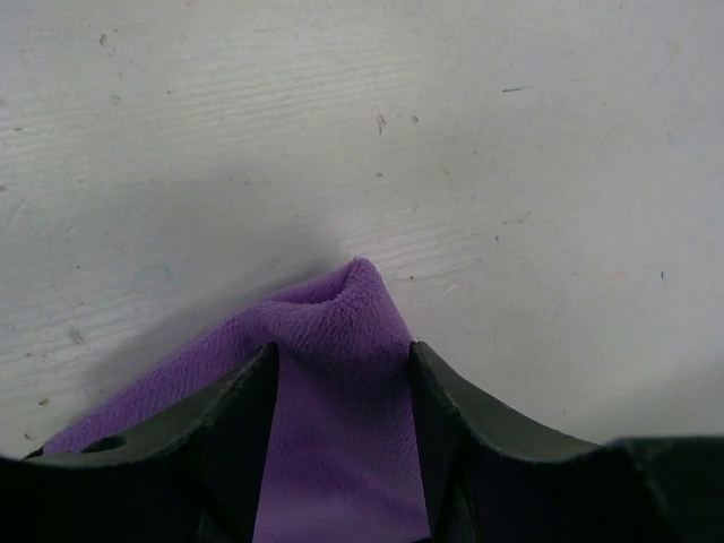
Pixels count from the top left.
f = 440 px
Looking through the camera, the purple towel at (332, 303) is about 6.0 in away.
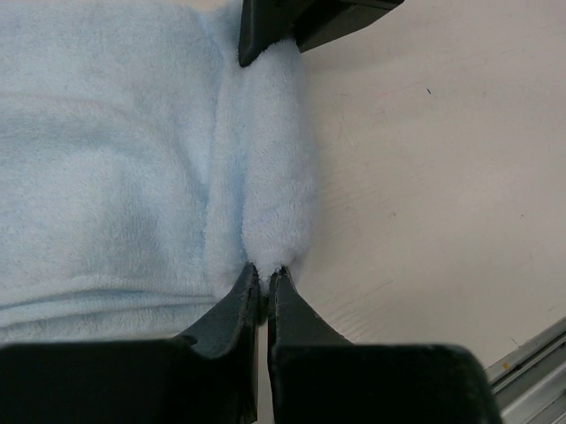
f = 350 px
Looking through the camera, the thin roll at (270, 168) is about 6.0 in away.
